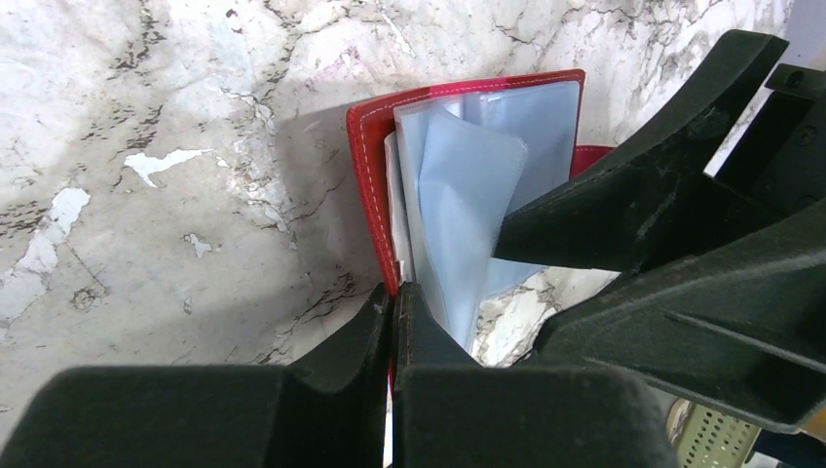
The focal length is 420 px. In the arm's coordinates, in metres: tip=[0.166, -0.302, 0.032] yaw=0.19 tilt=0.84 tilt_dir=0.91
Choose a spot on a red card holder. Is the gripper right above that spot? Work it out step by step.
Red card holder: pixel (371, 124)
Where the gripper would land: (358, 269)
Gap right in the image ≈ -0.013 m, after correcting for the viewing angle (in raw pixels, the point is right of the landing spot)
Gap up in the image ≈ 0.059 m
Image right, in the arm's axes = (cos(yaw), sin(yaw)) = (cos(0.19), sin(0.19)) = (0.982, 0.189)
Image up, in the arm's axes = (-sin(yaw), cos(yaw)) = (-0.189, 0.982)
Move = gap right * image right + gap up * image up = -0.013 * (0.982, 0.189) + 0.059 * (-0.189, 0.982) = (-0.024, 0.055) m
New position = tip + move = (0.166, -0.302) + (-0.024, 0.055) = (0.142, -0.247) m
Length of the move = sqrt((-0.024)^2 + 0.055^2) = 0.060 m
Lined up (within 0.02 m)? 0.060 >= 0.02, so no
